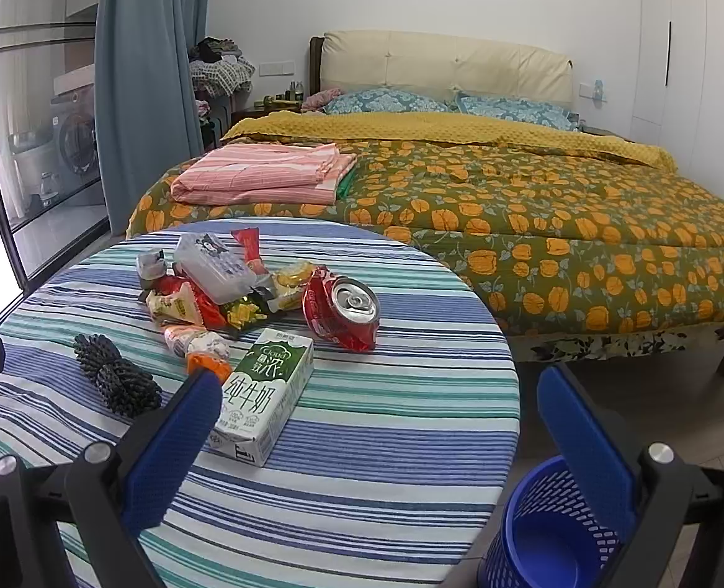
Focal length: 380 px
pixel (129, 314) camera depth (centimeters) = 41.5
can see the floral quilt = Y
striped cloth (x, y) = (378, 477)
pixel (386, 3) camera depth (centimeters) = 194.3
distance camera to the crushed red can (centimeters) = 34.9
front-most of the green-and-white milk carton, pixel (376, 335) = green-and-white milk carton
